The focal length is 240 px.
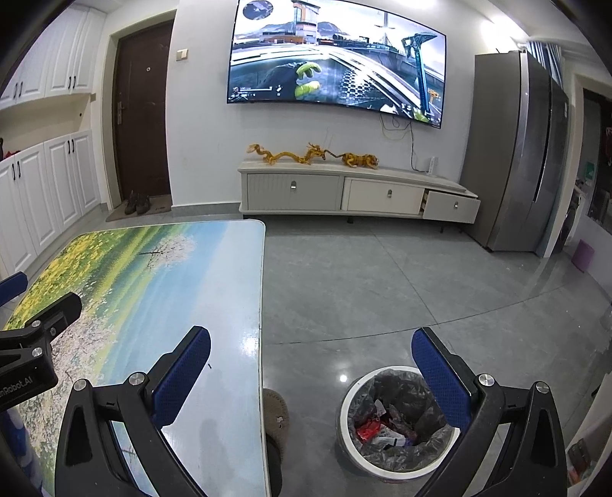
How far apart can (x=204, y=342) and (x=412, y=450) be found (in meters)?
0.438

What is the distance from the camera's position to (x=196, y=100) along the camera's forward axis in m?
1.239

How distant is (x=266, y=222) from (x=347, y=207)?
54.7 cm

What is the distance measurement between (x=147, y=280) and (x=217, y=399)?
24.7 cm

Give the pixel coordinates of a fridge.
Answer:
[524,152]

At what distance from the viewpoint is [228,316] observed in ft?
0.931

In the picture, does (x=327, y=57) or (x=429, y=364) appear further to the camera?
(x=327, y=57)

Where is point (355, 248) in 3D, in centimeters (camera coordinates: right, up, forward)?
(29.1, 0.1, 136.5)

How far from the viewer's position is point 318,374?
26.24 inches

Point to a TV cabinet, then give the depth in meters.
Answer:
(356, 194), 1.445 meters

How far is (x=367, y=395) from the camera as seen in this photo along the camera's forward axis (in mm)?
377

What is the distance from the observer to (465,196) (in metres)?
1.480

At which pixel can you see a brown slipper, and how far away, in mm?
[277,417], 497 mm

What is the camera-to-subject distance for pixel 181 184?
154.8 cm

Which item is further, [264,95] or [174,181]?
[174,181]

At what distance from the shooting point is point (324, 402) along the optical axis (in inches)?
22.77

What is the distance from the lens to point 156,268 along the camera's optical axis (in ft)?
1.174

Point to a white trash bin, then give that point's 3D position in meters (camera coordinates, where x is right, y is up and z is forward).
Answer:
[398,424], at (0.198, -0.378, 0.375)

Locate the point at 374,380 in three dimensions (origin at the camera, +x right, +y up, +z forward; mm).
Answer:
(134, -258, 397)

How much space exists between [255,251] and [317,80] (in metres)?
1.350

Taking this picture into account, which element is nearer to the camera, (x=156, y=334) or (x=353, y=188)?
(x=156, y=334)
